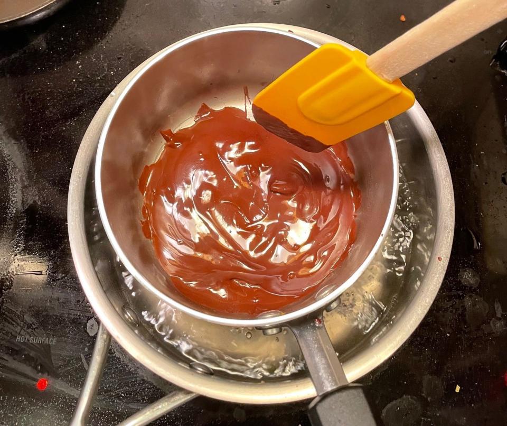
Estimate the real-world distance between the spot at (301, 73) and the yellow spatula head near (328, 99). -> 1.8 cm
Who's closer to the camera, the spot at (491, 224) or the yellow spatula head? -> the yellow spatula head
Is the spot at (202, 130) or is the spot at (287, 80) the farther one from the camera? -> the spot at (202, 130)
